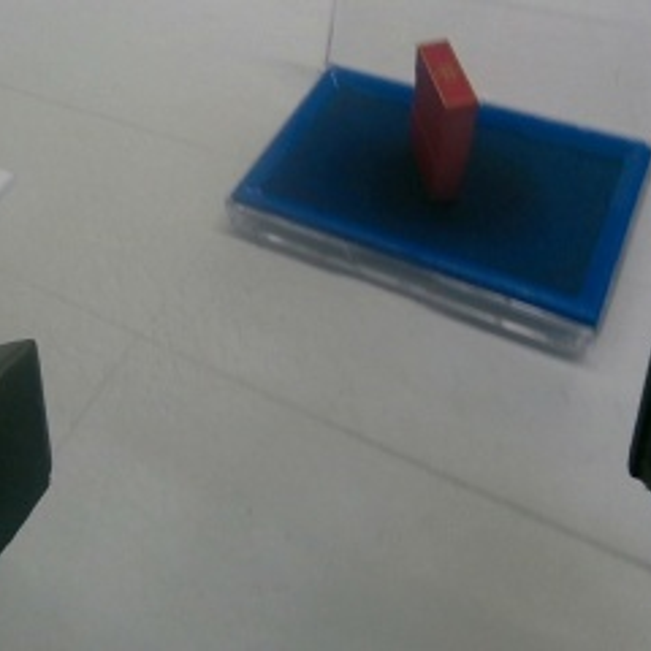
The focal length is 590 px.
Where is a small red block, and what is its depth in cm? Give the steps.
Location: (446, 104)
Edges: (444, 42), (444, 199)
Apparent size = 199 − 42 = 157 px
Real size ≈ 5.0 cm
Distance from the camera = focal length × real size / apparent size = 590 × 5.0 / 157 = 18.8 cm
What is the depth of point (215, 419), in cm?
19.4
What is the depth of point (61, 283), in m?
0.230
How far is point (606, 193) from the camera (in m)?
0.206
